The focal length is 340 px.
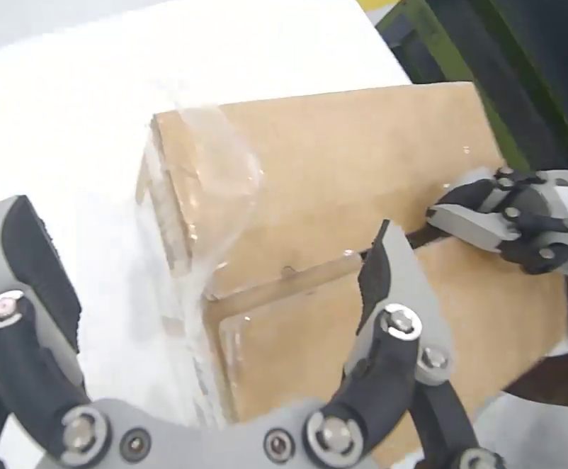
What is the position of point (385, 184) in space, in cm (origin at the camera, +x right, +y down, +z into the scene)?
(7.4, -3.7, 26.7)

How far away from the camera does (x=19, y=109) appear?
283 mm

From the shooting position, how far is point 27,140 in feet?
0.931

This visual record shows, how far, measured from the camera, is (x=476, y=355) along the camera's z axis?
275 mm

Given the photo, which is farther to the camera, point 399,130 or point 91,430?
point 399,130

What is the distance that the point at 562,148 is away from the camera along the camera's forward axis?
1146 mm

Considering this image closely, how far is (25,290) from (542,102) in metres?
1.409

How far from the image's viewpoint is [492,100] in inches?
39.29

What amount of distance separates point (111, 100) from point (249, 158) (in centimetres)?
22.7

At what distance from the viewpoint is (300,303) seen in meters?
0.209

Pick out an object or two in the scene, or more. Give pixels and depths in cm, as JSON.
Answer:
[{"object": "green metal rack", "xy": [535, 13], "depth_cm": 103.9}]

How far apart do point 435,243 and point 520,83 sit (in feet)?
3.697

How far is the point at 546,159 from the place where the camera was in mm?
1081

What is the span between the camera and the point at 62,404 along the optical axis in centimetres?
6.1

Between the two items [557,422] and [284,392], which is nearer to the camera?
[284,392]

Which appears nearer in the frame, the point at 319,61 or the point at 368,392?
the point at 368,392

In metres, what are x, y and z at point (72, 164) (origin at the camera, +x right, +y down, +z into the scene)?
(-0.211, -0.070, 0.302)

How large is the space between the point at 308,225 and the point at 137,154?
8.49 inches
